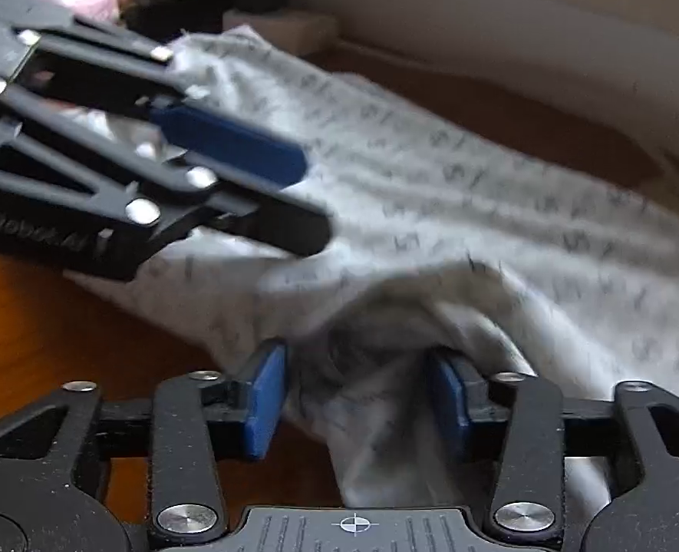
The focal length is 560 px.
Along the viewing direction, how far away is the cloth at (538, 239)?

The camera is separated from the cloth at (538, 239) by 229 mm.

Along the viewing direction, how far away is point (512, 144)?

The camera is separated from point (512, 144) by 307 mm.

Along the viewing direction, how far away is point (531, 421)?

The camera is separated from point (531, 421) by 80 mm.

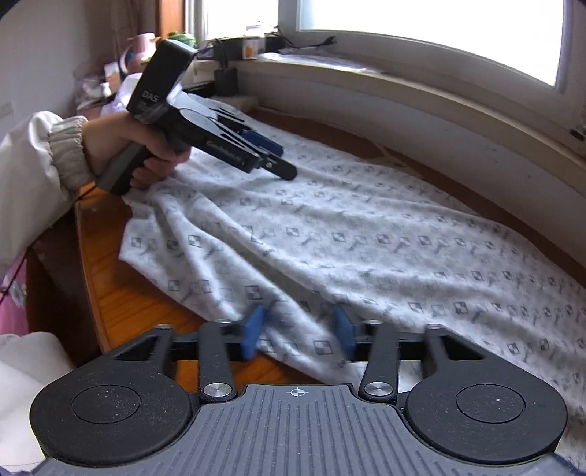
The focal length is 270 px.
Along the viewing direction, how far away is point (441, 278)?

The camera is separated from point (441, 278) by 165 mm.

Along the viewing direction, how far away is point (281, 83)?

The camera is separated from point (281, 83) by 462 mm.

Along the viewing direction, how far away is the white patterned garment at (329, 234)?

The camera is separated from the white patterned garment at (329, 234) by 216 mm.

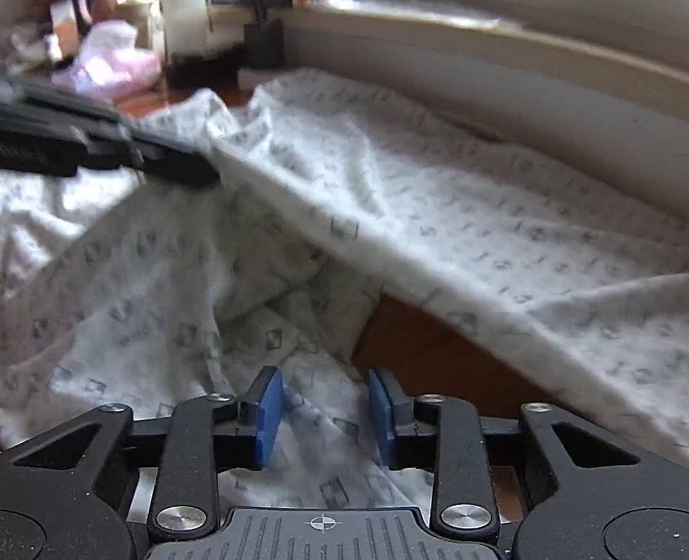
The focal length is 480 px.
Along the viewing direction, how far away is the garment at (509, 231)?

The camera is separated from the garment at (509, 231) by 288 mm.

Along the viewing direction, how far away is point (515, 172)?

The camera is separated from point (515, 172) by 354 mm.

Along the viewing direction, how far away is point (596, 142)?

The camera is separated from point (596, 142) by 350 mm.

